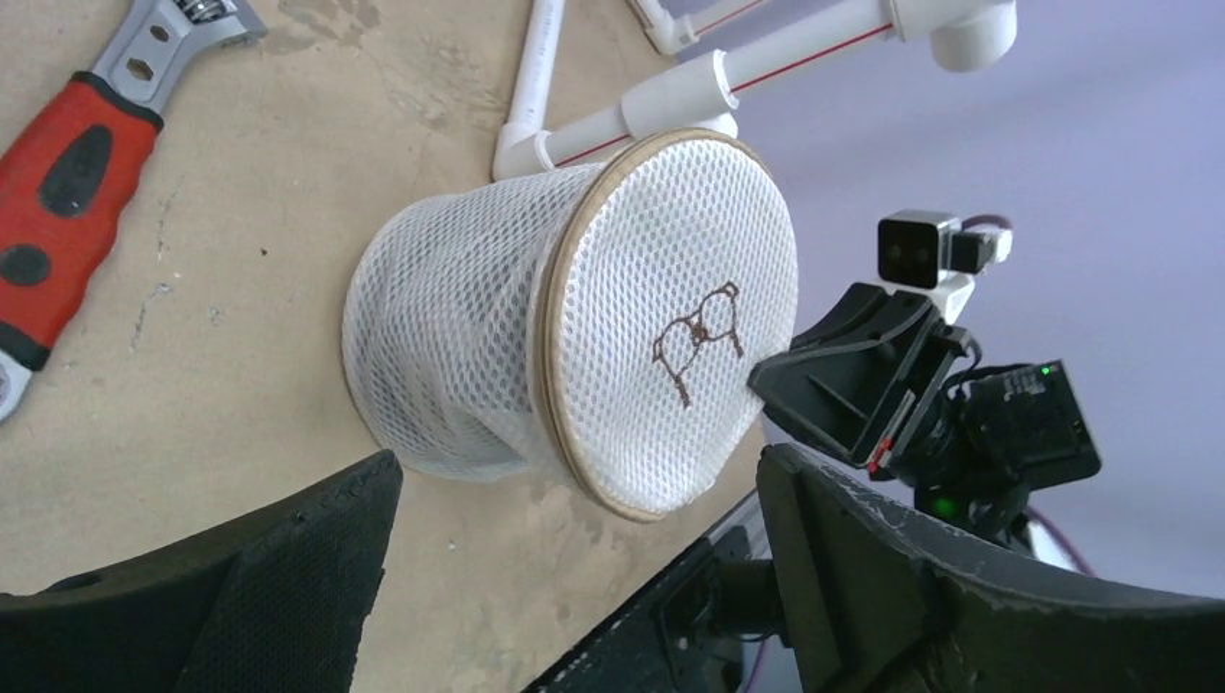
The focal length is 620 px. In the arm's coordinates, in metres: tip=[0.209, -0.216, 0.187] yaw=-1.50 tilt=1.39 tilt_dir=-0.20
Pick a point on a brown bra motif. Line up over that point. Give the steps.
Brown bra motif: pixel (699, 328)
Going straight down, the gripper lands at: (212, 518)
Offset right in the picture ≈ 0.099 m
Offset up in the picture ≈ 0.079 m
Picture right, in the arm's axes = (cos(yaw), sin(yaw)) = (cos(-1.50), sin(-1.50)) = (0.071, -0.997)
Picture up, in the arm's axes = (-sin(yaw), cos(yaw)) = (0.997, 0.071)
Move = offset right × picture right + offset up × picture up = 0.099 × (0.071, -0.997) + 0.079 × (0.997, 0.071) = (0.086, -0.093) m
Goal = tip + move = (0.209, -0.216) + (0.086, -0.093) = (0.295, -0.309) m
Length of the move = √(0.086² + (-0.093)²) = 0.127 m
Lined up before moving (within 0.02 m)? 0.127 ≥ 0.02, so no
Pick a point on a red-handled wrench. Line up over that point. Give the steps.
Red-handled wrench: pixel (74, 159)
Going straight down, the gripper lands at: (212, 518)
Offset right in the picture ≈ -0.082 m
Offset up in the picture ≈ 0.110 m
Picture right, in the arm's axes = (cos(yaw), sin(yaw)) = (cos(-1.50), sin(-1.50)) = (0.071, -0.997)
Picture up, in the arm's axes = (-sin(yaw), cos(yaw)) = (0.997, 0.071)
Move = offset right × picture right + offset up × picture up = -0.082 × (0.071, -0.997) + 0.110 × (0.997, 0.071) = (0.104, 0.090) m
Goal = tip + move = (0.209, -0.216) + (0.104, 0.090) = (0.313, -0.126) m
Length of the move = √(0.104² + 0.090²) = 0.138 m
Lined up before moving (within 0.02 m)? 0.138 ≥ 0.02, so no
